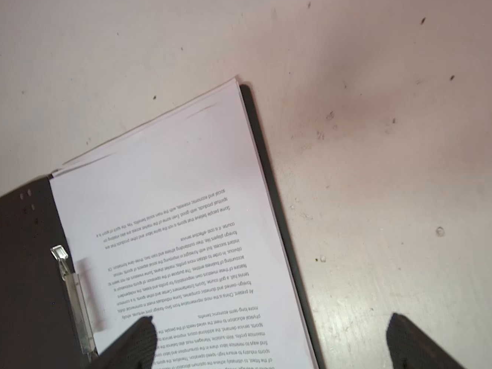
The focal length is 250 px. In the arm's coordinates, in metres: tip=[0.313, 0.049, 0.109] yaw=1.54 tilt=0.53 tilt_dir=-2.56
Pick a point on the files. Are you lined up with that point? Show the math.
Files: at (192, 258)
Where the gripper would land: (307, 255)
Error right in the image ≈ -0.100 m
Error up in the image ≈ -0.011 m
Image right, in the arm's axes = (cos(yaw), sin(yaw)) = (cos(1.54), sin(1.54)) = (0.031, 1.000)
Image up, in the arm's axes = (-sin(yaw), cos(yaw)) = (-1.000, 0.031)
Move = error right · image right + error up · image up = -0.100 · (0.031, 1.000) + (-0.011) · (-1.000, 0.031) = (0.008, -0.100) m
Target = tip + move = (0.313, 0.049) + (0.008, -0.100) = (0.321, -0.051) m
Length of the move = √(0.008² + (-0.100)²) = 0.100 m
Lined up (within 0.02 m)? 0.100 ≥ 0.02, so no
